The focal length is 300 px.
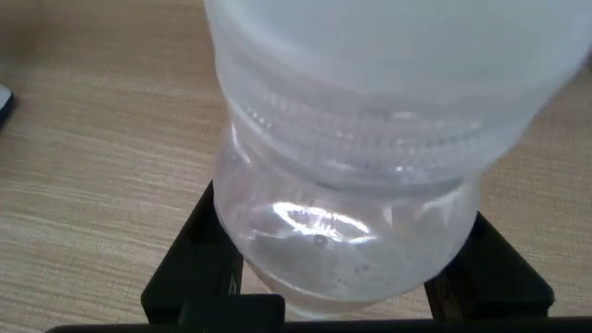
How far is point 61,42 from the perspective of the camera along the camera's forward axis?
0.29 metres

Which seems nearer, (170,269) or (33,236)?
(170,269)

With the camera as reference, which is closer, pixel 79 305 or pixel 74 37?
pixel 79 305

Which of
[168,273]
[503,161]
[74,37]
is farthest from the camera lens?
[74,37]

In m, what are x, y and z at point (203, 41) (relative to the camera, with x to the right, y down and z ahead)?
(-0.089, -0.121, 0.292)

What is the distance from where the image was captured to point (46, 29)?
0.979 ft

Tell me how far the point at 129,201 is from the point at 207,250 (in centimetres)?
17.5

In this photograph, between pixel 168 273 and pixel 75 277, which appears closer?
pixel 168 273

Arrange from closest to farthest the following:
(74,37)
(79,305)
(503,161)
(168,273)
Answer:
(168,273) < (79,305) < (503,161) < (74,37)

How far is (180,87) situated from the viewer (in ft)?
0.88

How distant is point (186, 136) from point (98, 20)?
0.575 feet

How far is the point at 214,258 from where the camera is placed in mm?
78

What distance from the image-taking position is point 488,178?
230 mm

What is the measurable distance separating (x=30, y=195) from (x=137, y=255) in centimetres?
10.1

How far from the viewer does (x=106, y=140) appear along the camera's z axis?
0.24m

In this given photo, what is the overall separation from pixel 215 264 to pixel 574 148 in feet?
0.99

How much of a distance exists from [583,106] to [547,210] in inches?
4.36

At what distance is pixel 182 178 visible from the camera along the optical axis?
0.757 feet

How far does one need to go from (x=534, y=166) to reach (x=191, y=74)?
0.983ft

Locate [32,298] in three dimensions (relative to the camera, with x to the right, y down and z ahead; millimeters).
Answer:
(-172, 88, 195)

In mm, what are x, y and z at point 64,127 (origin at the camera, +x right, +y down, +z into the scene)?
(-193, -32, 250)

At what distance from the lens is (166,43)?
29.0 centimetres

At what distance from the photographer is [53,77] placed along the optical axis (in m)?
0.27
